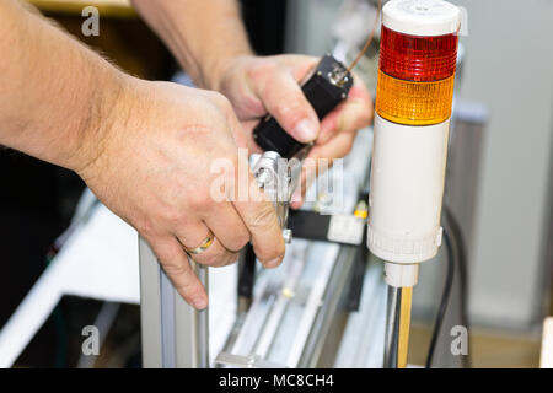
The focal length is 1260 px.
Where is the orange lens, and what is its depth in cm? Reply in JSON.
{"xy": [414, 100], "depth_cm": 97.4}
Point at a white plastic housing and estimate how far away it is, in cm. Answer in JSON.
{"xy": [407, 190], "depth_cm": 99.4}
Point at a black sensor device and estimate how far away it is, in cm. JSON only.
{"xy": [318, 97], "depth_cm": 119.4}
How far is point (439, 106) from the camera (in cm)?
97.7
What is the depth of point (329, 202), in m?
1.340
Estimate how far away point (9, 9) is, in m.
0.945
